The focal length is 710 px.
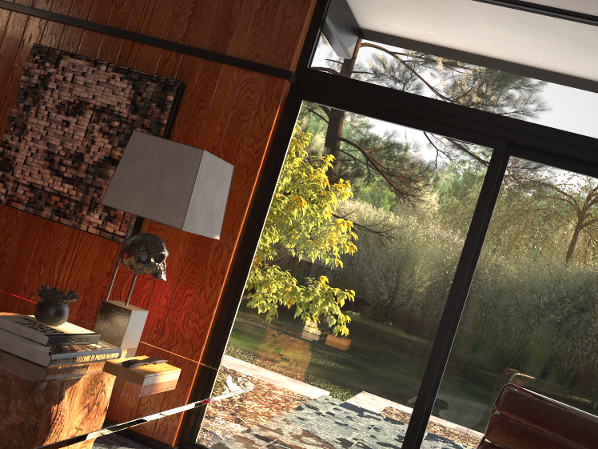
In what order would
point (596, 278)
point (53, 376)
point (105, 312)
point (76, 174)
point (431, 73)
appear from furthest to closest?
point (76, 174)
point (431, 73)
point (596, 278)
point (105, 312)
point (53, 376)

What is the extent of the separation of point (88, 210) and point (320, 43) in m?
1.45

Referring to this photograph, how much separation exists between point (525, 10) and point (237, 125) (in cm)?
149

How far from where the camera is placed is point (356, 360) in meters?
3.36

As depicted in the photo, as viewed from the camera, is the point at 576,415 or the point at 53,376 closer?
the point at 53,376

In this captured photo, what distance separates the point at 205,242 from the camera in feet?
11.7

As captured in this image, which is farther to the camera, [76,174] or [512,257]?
[76,174]

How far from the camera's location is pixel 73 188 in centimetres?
373

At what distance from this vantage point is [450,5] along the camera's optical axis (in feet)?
11.3

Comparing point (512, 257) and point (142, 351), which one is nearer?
point (142, 351)

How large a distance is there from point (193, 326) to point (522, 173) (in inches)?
69.2

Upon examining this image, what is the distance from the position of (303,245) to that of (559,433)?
1.50 metres

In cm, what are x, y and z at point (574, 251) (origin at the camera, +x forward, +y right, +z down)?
(318, 126, 12)

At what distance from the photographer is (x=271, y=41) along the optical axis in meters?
3.59

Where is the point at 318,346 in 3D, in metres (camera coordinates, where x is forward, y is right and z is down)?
(3.42, 0.10, 0.59)

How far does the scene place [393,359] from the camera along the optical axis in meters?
3.31

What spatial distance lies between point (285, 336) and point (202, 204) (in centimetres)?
122

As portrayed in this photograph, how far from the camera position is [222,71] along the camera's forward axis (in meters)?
3.65

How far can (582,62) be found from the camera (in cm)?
323

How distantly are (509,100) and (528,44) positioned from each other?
0.28 m

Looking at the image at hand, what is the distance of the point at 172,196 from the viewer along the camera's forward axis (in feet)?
7.80

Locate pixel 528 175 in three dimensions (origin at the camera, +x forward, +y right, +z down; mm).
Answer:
(3284, 1075, -229)

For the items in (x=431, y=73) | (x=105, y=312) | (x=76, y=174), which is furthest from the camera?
(x=76, y=174)
